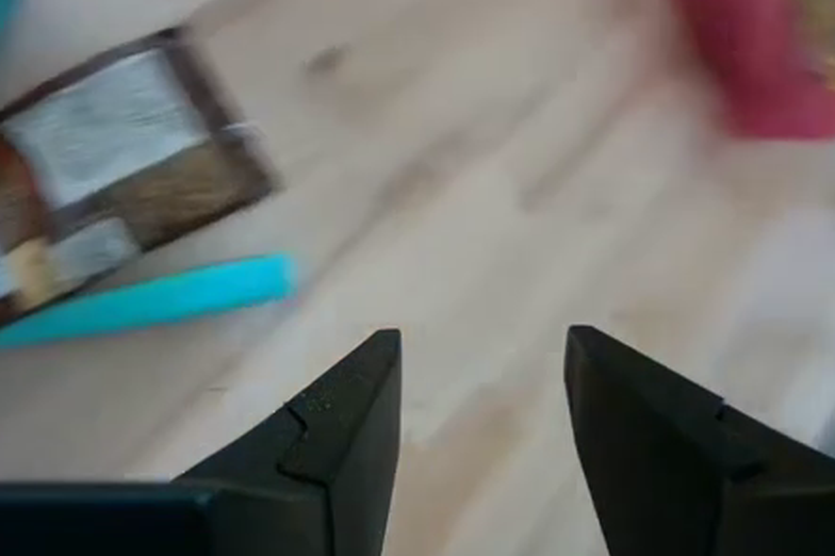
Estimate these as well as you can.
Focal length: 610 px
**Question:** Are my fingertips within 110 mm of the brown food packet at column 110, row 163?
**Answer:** no

